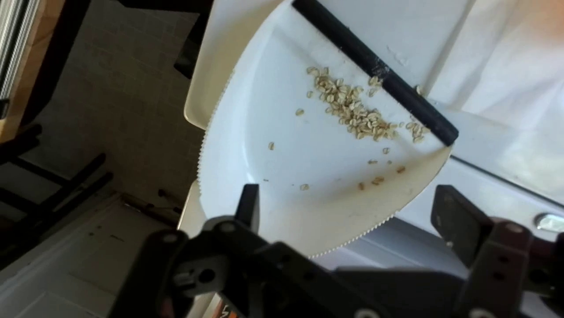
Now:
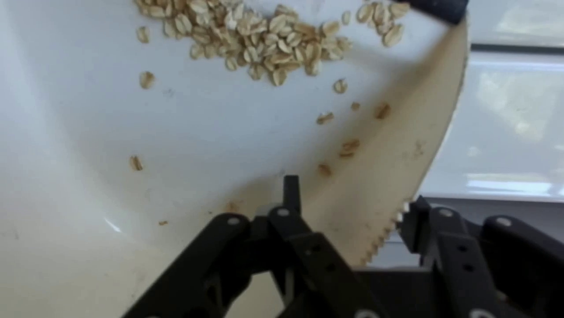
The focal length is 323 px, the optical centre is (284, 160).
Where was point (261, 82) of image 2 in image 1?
[350, 134]
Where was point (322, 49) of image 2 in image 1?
[385, 133]
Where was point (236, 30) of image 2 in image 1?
[352, 110]
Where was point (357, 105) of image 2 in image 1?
[390, 162]
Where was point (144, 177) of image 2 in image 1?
[271, 154]
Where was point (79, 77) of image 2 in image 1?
[270, 98]
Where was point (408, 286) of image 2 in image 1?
on the gripper
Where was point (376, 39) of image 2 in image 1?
[410, 138]
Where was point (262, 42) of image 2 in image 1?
[361, 119]
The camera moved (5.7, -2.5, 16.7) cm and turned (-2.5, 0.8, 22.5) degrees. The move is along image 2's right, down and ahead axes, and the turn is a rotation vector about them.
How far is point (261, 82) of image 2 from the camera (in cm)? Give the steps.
In image 1: (350, 134)
Lens distortion: small
With the camera's turn undone = (350, 134) rotated by (2.5, -0.8, -22.5) degrees = (328, 98)
Shift in x = 328 − 261 = 67 px
Pixels from centre = 328 − 284 = 44 px
Depth = (focal length × move right − pixels from centre × move ahead) ÷ shift = (323 × 5.7 − 44 × 16.7) ÷ 67 = (1841.1 − 734.8) ÷ 67 = 1106.3 ÷ 67 = 16.5 cm
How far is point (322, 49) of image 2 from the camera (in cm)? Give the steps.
In image 1: (385, 133)
Lens distortion: small
With the camera's turn undone = (385, 133) rotated by (2.5, -0.8, -22.5) degrees = (360, 83)
Shift in x = 360 − 322 = 38 px
Pixels from centre = 360 − 284 = 76 px
Depth = (focal length × move right − pixels from centre × move ahead) ÷ shift = (323 × 5.7 − 76 × 16.7) ÷ 38 = (1841.1 − 1269.2) ÷ 38 = 571.9 ÷ 38 = 15.0 cm
